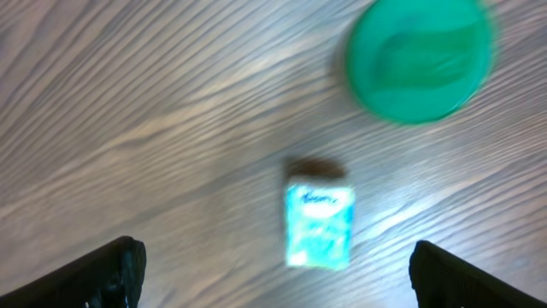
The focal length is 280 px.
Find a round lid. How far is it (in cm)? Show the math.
Pixel: (420, 48)
Opposite edges: (346, 62), (491, 62)
Size in pixels = 491 − 346 = 145 px
Real size ≈ 6.5 cm
Depth = focal length × real size ÷ size in pixels = 280 × 6.5 ÷ 145 = 12.6 cm
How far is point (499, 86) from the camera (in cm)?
20.3
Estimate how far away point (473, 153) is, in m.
0.220
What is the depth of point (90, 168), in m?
0.260
